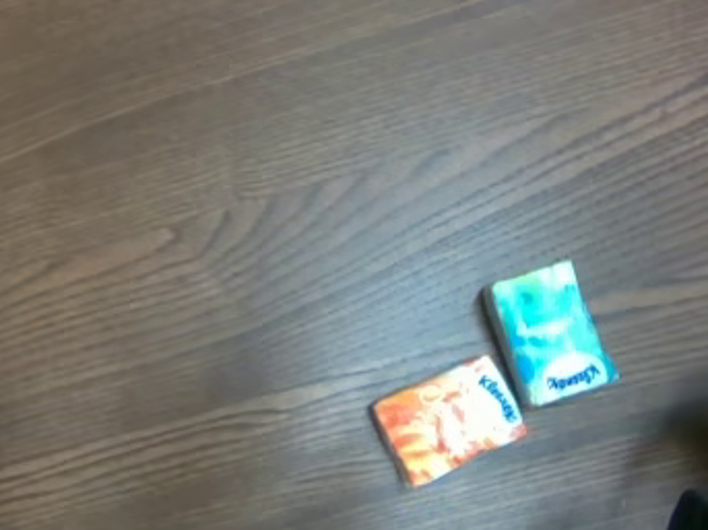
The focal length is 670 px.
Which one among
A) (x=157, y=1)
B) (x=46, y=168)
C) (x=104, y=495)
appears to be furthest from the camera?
(x=157, y=1)

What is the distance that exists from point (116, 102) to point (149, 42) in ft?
0.161

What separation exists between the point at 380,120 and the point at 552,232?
0.130 m

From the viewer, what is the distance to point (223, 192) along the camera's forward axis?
43.8cm

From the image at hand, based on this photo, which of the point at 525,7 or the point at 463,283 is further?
the point at 525,7

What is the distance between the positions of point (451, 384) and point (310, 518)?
0.117 meters

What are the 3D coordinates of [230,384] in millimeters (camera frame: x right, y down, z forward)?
(-78, 75, 412)

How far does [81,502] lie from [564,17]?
444 millimetres

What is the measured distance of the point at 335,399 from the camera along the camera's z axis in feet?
1.354

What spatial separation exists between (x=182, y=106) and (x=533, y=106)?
23.1cm

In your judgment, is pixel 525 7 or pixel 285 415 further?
pixel 525 7

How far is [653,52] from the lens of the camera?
468 millimetres

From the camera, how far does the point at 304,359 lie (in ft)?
1.369

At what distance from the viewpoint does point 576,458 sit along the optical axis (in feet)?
1.348

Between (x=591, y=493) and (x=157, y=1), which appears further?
(x=157, y=1)

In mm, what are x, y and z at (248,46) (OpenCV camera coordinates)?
(-73, -150, 461)

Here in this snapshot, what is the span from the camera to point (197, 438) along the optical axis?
0.405 m

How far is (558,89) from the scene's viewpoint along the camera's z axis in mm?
460

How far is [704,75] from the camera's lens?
0.465 meters

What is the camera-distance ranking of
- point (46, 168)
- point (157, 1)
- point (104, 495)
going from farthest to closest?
point (157, 1), point (46, 168), point (104, 495)

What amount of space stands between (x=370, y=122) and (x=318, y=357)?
158mm

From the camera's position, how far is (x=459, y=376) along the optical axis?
1.280ft

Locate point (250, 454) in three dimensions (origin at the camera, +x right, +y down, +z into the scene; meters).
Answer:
(-0.064, 0.117, 0.404)
